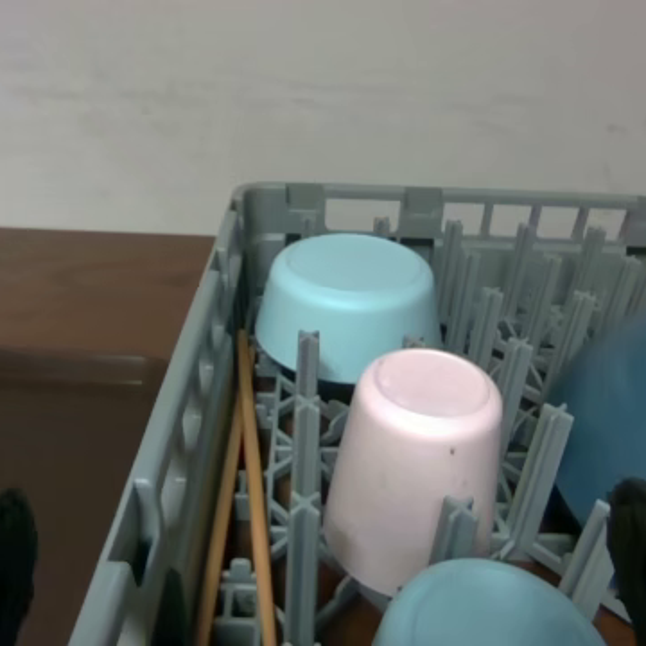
Tell me whether the light-blue cup at pixel x=347, y=293 sits left of the fingers.
nope

Tell me whether the small pink cup at pixel x=424, y=424 sits left of the fingers.
nope

Tell me whether the chopstick at pixel x=261, y=530 sits left of the fingers.
yep

What's the along-axis gap between the gripper tips and the light-blue cup at pixel x=347, y=293? Use m. Leave out the unit.
0.224

depth of the chopstick at pixel x=261, y=530
Use m. Leave out the unit.
0.268

How far does the hand have to reach forward to get level with the small pink cup at pixel x=424, y=424? Use m. Leave out the unit.
0.102

